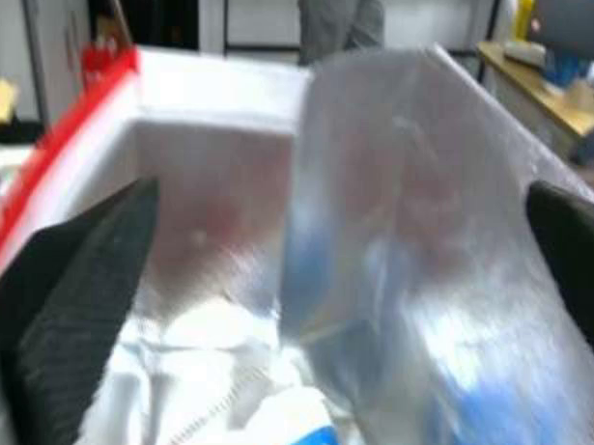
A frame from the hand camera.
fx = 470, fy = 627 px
**Question:** distance between the surface at [582, 118] and the surface at [106, 152]?
**Answer:** 1.20 m or so.

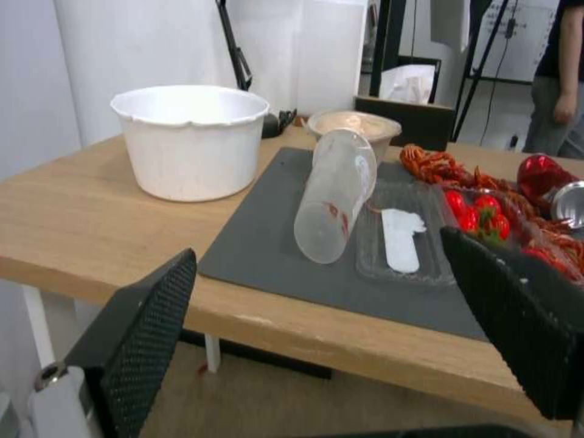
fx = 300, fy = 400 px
**Question:** distance between the surface at [278, 115] and the surface at [517, 332]?
**Answer:** 0.84 m or so.

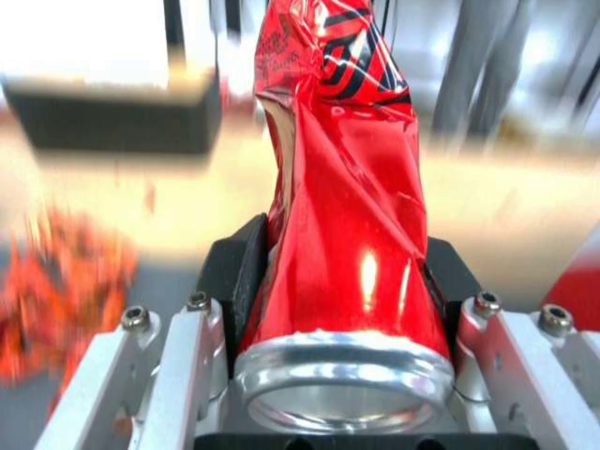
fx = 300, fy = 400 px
**Question:** distance between the surface at [125, 294] and the surface at [32, 352]?
**Answer:** 0.06 m or so.

